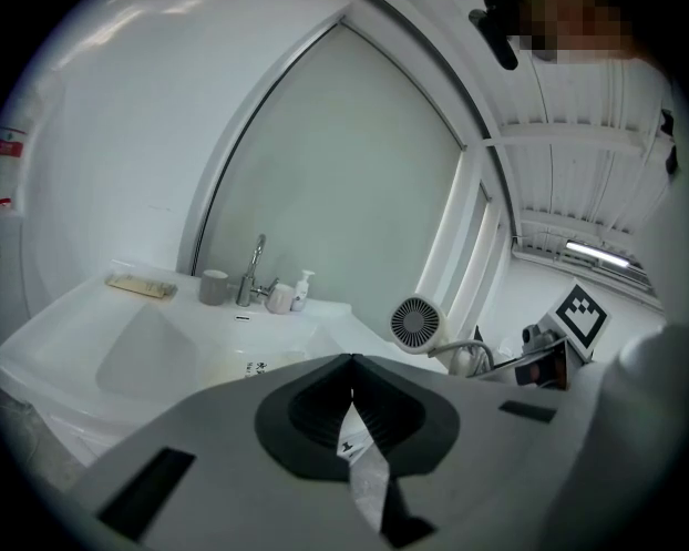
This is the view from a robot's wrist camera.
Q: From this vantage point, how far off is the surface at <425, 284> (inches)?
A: About 54.9 in.
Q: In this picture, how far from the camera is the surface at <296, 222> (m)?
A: About 0.744 m.
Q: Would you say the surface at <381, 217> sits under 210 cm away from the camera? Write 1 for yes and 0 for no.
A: 1
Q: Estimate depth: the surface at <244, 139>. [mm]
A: About 524 mm.
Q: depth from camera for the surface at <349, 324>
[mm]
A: About 741 mm.
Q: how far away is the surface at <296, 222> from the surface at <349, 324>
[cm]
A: About 53.1 cm.
